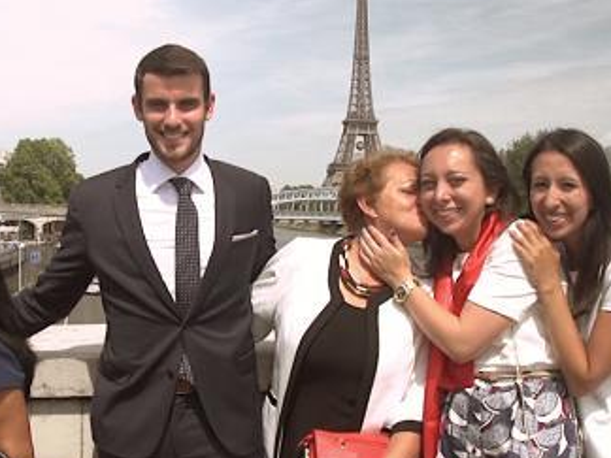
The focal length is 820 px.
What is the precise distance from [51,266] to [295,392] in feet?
3.08

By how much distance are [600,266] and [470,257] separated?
1.24ft

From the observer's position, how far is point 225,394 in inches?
103

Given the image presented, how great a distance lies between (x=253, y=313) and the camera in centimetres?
282

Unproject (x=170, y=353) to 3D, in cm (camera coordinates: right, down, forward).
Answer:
(-43, 40, 258)

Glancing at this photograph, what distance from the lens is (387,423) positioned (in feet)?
8.65

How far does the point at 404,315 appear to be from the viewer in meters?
2.66

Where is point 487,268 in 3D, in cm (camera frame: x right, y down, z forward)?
(55, 12, 260)

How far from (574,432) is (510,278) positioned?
1.75 ft

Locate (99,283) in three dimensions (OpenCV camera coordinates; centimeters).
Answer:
(-70, 18, 271)

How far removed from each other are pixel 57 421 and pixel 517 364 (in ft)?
5.51

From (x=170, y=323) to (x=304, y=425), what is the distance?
0.54 m

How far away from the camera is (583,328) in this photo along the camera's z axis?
271cm

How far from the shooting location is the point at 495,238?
106 inches

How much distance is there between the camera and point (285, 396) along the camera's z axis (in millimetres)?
2646

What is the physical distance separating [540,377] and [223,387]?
0.98 m

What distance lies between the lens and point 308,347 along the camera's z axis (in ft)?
8.52

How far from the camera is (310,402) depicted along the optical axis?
2.64m
